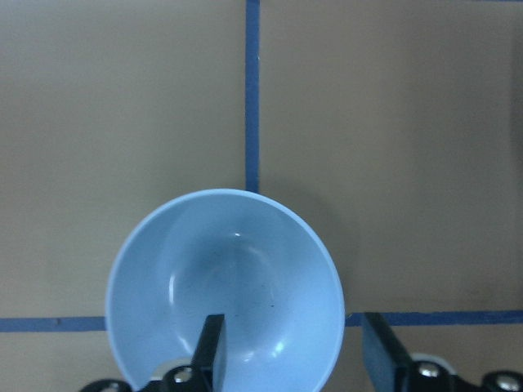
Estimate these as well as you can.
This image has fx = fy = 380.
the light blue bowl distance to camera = 257 millimeters
